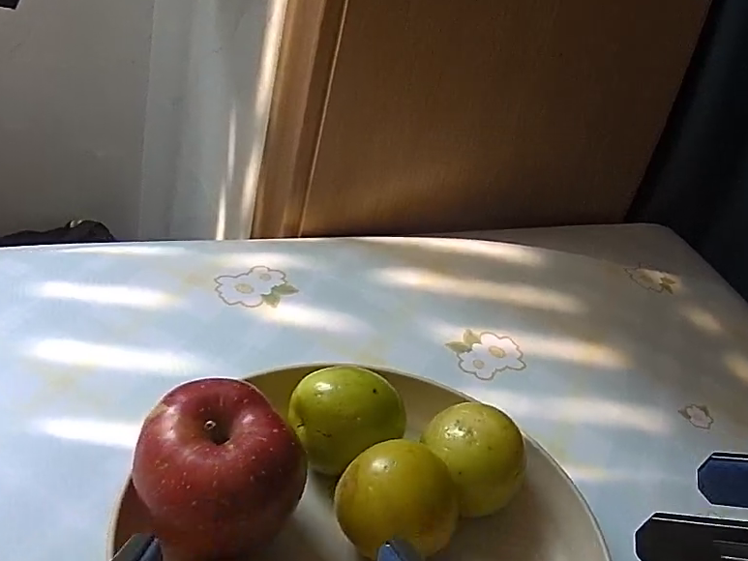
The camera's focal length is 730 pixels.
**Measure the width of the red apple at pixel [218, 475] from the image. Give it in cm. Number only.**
5.7

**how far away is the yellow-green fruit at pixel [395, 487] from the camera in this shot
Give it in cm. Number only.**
25.6

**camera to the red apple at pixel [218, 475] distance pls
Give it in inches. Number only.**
9.2

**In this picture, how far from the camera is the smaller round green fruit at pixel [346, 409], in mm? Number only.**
285

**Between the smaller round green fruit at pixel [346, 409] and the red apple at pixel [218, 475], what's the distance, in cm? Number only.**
7.3

